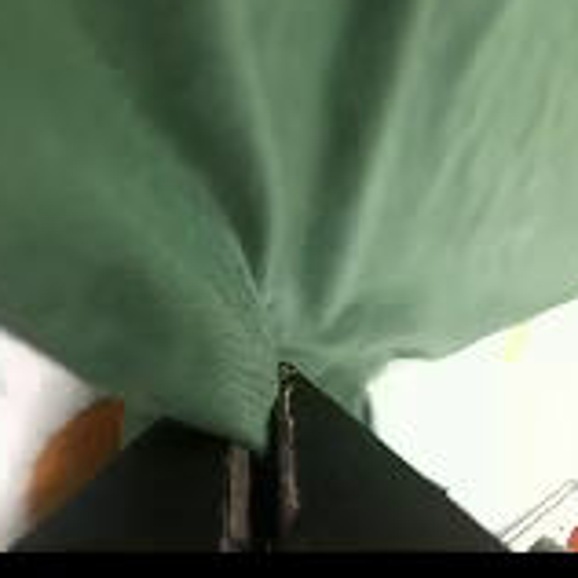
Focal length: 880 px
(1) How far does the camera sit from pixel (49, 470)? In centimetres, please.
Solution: 20.7
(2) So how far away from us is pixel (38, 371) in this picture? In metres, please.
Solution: 0.191
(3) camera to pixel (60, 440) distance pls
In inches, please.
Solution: 8.1
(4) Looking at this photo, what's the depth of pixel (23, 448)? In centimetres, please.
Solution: 19.7
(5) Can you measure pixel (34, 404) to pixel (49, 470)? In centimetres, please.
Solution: 2.1
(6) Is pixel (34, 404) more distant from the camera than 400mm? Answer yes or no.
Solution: no
